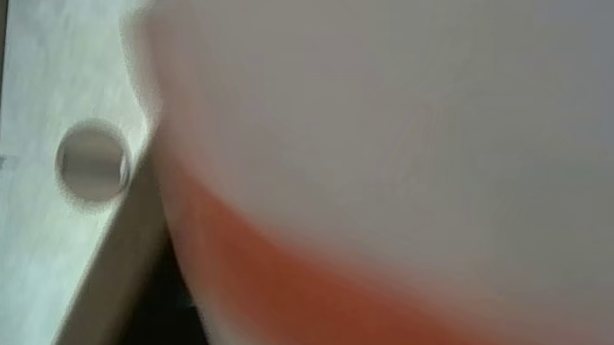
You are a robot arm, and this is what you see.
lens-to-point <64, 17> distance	41 cm
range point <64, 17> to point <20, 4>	4 cm
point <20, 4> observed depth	41 cm
